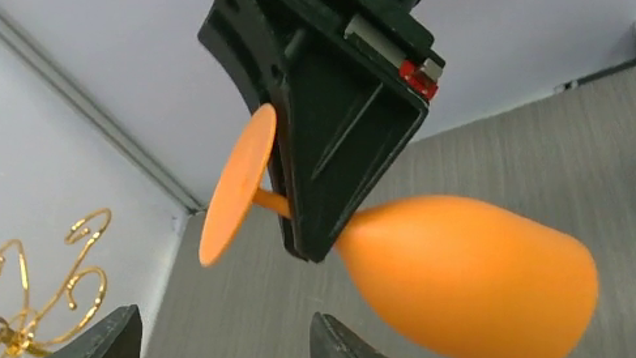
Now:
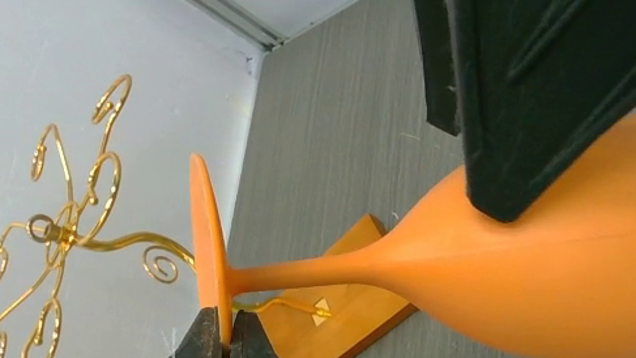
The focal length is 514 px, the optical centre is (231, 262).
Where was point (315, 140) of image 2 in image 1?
[231, 294]
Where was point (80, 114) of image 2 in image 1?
[17, 238]
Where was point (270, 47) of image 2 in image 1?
[194, 212]
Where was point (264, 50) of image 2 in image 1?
[188, 213]
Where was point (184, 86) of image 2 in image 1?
[116, 231]
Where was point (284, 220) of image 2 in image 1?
out of view
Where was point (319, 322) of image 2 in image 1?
out of view
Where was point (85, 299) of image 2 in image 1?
out of view
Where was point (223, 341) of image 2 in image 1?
on the gripper
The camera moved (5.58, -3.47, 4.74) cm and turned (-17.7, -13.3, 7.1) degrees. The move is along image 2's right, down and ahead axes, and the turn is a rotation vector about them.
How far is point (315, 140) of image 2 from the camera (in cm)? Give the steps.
In image 1: (231, 294)
Lens distortion: small
With the camera's turn undone = (231, 294) rotated by (17.7, 13.3, -7.1) degrees = (349, 123)
Disparity in x = 349 - 315 = 34 px
Pixels from centre = 349 - 231 = 118 px
Depth = (focal length * move right - pixels from centre * move ahead) / disparity = (514 * 5.58 - 118 * 4.74) / 34 = (2868.12 - 559.32) / 34 = 2308.8 / 34 = 67.9 cm
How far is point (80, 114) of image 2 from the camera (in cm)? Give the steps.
In image 1: (17, 238)
Lens distortion: small
With the camera's turn undone = (17, 238) rotated by (17.7, 13.3, -7.1) degrees = (128, 98)
Disparity in x = 128 - 80 = 48 px
Pixels from centre = 128 - 231 = -103 px
Depth = (focal length * move right - pixels from centre * move ahead) / disparity = (514 * 5.58 - (-103) * 4.74) / 48 = (2868.12 - (-488.22)) / 48 = 3356.34 / 48 = 69.9 cm
